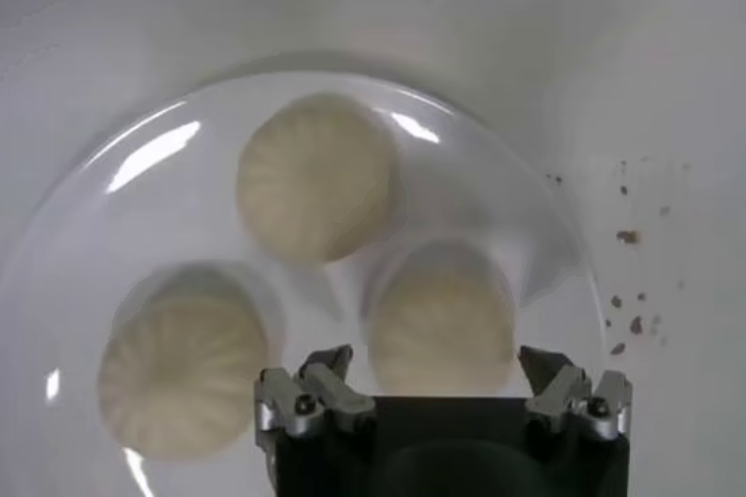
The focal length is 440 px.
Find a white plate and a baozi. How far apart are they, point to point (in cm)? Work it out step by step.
White plate: pixel (60, 258), depth ≈ 21.4 cm
Baozi: pixel (318, 176), depth ≈ 21.9 cm
Difference across the image ≈ 13.2 cm
Depth difference = 21.9 - 21.4 = 0.5 cm
Distance = √(difference across the image² + depth difference²) = √(13.2² + 0.5²) = 13.2 cm
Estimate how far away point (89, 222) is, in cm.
21.5
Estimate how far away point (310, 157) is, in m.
0.219
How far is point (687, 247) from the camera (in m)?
0.281
